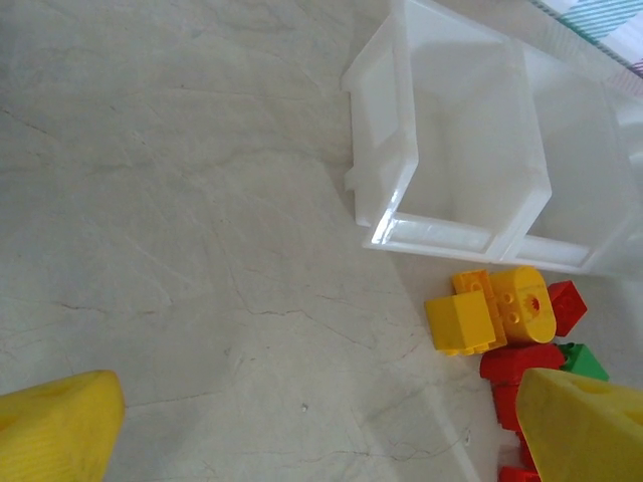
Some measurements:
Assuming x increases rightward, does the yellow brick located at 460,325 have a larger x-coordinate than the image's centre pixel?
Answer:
yes
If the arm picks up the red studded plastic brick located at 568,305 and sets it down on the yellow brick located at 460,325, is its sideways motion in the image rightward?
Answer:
no
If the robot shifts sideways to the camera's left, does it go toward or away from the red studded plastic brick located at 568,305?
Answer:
away from
